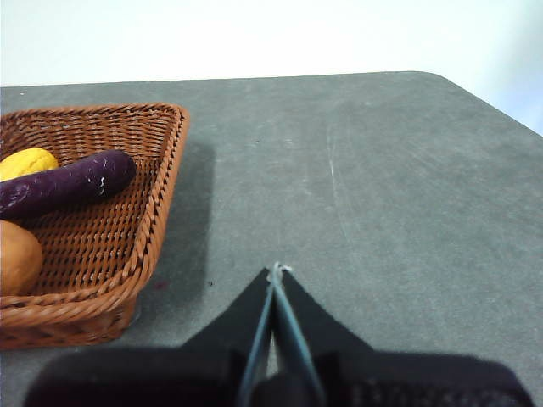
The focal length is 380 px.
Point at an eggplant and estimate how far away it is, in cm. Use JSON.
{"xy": [93, 178], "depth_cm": 31.5}
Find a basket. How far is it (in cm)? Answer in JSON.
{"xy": [100, 246], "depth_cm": 30.5}
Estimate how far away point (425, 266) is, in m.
0.301
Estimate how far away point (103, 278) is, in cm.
27.8
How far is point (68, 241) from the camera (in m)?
0.308
